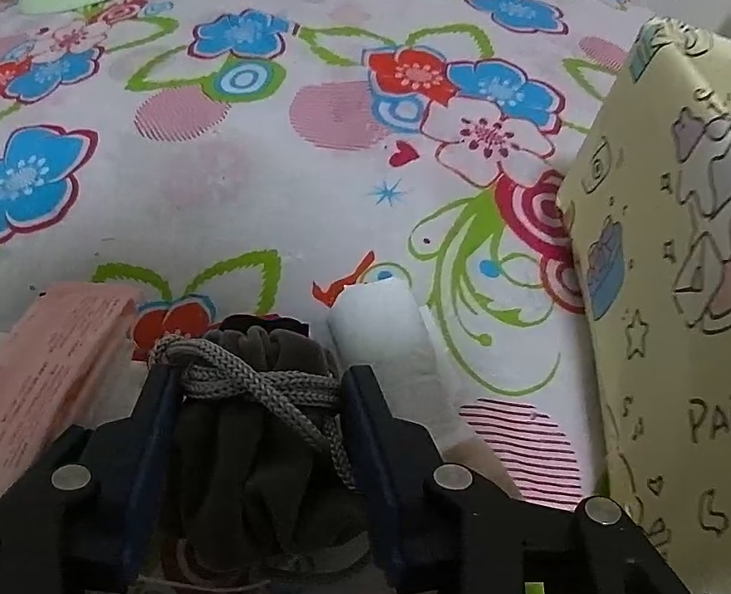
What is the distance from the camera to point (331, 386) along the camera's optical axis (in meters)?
0.11

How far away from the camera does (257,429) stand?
3.99 inches

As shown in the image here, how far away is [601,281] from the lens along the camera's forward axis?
162mm

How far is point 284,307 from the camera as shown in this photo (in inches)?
7.10

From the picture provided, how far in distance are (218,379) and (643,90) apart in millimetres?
141

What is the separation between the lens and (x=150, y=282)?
18.3 centimetres

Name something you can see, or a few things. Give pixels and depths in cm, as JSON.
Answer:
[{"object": "white rolled cloth", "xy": [385, 339], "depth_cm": 15.2}, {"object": "pink pack", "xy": [49, 372], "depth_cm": 11.7}, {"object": "dark grey drawstring pouch", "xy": [257, 455], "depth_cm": 10.0}]

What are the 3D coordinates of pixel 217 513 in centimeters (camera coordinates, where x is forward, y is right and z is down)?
(9.5, -2.8, 4.5)

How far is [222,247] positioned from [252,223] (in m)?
0.02

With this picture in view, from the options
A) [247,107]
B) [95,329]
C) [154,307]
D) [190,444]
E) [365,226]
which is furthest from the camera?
[247,107]

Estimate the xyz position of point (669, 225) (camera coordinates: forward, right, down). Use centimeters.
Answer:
(11.9, 8.3, -1.6)

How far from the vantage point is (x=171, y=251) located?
7.60 inches

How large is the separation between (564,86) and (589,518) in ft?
0.92

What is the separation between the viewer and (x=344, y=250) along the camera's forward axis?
0.649 ft

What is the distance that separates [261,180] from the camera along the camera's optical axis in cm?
21.9

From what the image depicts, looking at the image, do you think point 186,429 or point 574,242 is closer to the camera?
point 186,429

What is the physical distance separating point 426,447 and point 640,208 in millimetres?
97

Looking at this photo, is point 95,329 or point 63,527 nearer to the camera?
point 63,527
